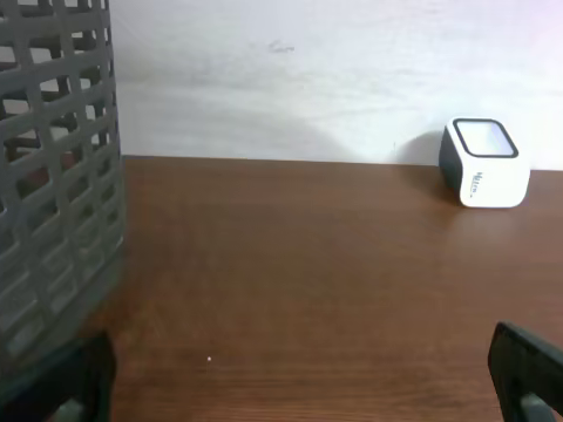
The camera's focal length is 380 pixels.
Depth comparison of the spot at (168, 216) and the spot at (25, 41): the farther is the spot at (168, 216).
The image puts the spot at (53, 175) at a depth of 9.7in.
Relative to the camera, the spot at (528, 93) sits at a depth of 21.5in.
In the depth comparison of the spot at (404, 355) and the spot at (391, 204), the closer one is the spot at (404, 355).
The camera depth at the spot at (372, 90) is 22.3in.
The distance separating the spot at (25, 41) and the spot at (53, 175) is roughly 3.1in.
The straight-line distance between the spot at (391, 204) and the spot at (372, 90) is 7.3in.
